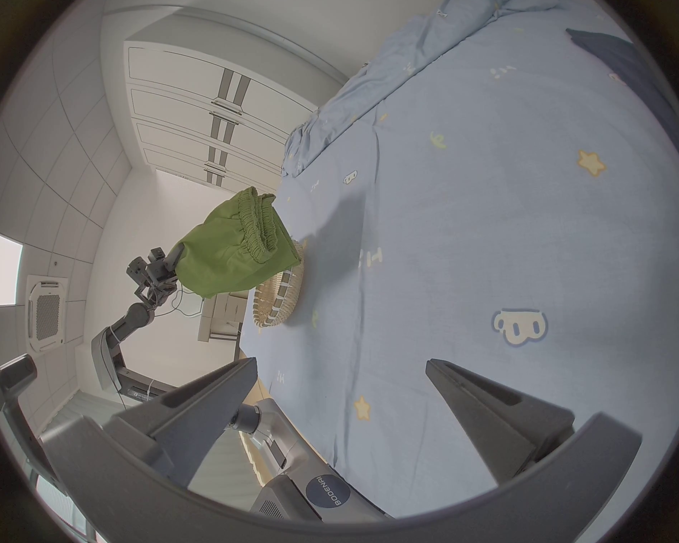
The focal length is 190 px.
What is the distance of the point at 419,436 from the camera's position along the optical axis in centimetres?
16.3

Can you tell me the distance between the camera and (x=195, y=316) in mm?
2584

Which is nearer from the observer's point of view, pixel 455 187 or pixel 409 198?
pixel 455 187

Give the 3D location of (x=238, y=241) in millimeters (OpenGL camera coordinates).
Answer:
(-180, 53, -305)

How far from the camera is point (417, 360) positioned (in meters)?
0.20

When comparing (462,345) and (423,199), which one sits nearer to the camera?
(462,345)

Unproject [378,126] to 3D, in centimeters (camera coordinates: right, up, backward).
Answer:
(10.1, 37.6, -40.3)

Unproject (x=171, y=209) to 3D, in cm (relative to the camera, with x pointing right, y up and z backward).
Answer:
(-272.8, 100.9, -228.0)

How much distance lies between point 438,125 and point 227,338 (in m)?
3.74

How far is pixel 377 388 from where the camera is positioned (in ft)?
0.76

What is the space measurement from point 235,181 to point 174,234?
163.6 centimetres

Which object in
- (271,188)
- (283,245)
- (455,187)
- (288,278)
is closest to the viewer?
(455,187)

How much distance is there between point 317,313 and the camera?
402 mm

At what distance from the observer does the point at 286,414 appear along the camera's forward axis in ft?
1.29

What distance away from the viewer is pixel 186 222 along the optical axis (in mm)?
2479

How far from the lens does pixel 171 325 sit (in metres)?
2.34

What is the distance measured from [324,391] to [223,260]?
307 millimetres

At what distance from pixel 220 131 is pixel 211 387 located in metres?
1.82

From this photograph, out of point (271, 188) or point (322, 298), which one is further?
point (271, 188)

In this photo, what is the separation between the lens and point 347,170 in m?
0.46

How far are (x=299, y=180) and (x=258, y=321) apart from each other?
661 mm

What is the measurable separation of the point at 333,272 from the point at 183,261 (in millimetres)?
311

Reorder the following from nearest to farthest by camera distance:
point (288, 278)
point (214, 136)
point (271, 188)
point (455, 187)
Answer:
point (455, 187)
point (288, 278)
point (214, 136)
point (271, 188)
